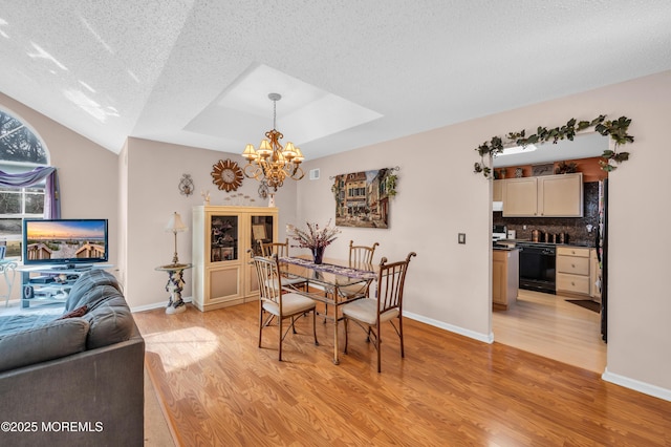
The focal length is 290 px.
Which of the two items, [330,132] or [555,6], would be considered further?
[330,132]

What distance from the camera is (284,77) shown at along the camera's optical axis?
286 cm

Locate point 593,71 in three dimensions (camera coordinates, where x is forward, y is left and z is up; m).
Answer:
(2.17, -1.95, 1.14)

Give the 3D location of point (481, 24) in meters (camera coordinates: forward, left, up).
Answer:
(1.66, -0.84, 1.15)

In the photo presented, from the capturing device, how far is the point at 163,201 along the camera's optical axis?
419 centimetres

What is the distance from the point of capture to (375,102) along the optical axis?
2762 millimetres

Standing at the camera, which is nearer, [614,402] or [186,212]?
[614,402]

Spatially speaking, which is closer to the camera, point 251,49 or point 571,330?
point 251,49

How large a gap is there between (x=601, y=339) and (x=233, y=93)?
192 inches

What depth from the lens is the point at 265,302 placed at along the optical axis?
302cm

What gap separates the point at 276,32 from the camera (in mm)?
1716

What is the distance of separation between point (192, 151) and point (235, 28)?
3.20 meters

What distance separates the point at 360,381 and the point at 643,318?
7.43 ft

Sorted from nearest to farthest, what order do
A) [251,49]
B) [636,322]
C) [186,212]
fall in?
[251,49]
[636,322]
[186,212]

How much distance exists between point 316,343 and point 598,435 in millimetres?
2216

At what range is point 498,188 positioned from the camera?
19.0 feet

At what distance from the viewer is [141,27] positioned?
1755 millimetres

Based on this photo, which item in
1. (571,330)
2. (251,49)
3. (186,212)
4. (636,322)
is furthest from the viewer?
(186,212)

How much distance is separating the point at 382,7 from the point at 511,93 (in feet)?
5.48

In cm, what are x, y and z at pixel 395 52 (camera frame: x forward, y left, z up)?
(194, -41, 115)

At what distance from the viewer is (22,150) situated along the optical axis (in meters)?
4.32

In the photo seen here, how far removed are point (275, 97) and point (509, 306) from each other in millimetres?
4265

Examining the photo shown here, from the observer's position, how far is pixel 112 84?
8.29 feet
